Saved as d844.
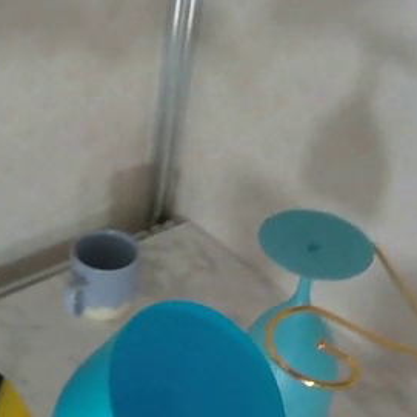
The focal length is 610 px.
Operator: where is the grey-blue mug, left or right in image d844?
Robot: left
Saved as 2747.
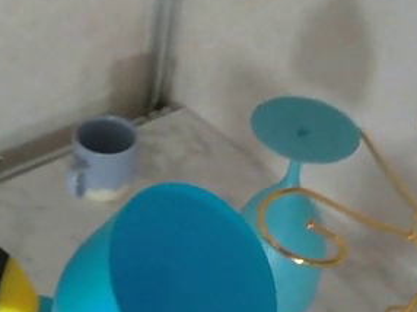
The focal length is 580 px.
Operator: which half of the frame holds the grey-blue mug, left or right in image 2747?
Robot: left
